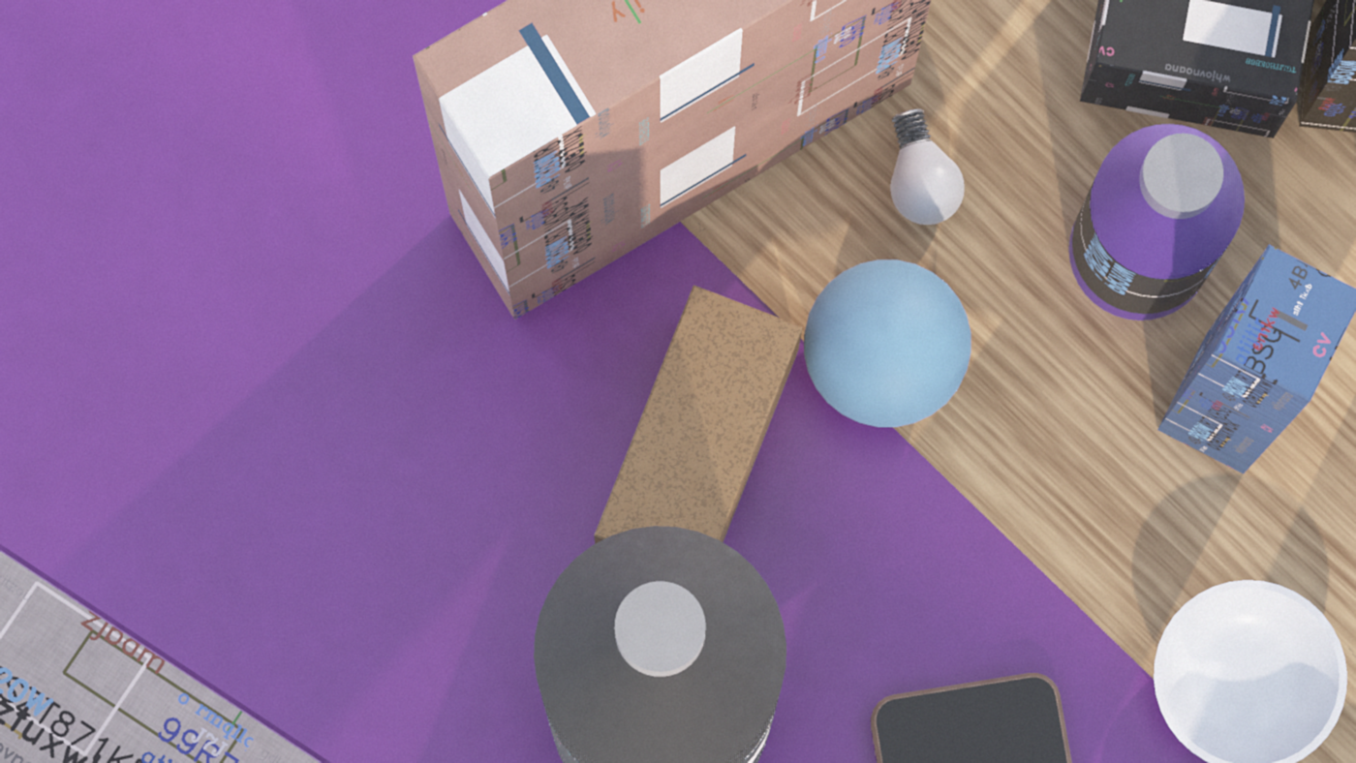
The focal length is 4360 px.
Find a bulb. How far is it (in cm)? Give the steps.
Position in the image: (923, 173)
Edge pixels: (927, 125), (927, 224)
Size in the image = 224 - 125 = 99 px
True size ≈ 4.2 cm
Distance = focal length · true size / size in the image = 4360 · 4.2 / 99 = 185.0 cm
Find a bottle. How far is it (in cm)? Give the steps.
Position in the image: (1155, 222)
Edge pixels: (1090, 189), (1221, 255)
Size in the image = √((1221 - 1090)² + (255 - 189)²) = 147 px
True size ≈ 5.6 cm
Distance = focal length · true size / size in the image = 4360 · 5.6 / 147 = 166.1 cm
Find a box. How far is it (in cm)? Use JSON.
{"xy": [1260, 360], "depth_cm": 158.2}
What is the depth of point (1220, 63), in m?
1.722
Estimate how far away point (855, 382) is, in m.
1.710
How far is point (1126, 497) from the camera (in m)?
1.760
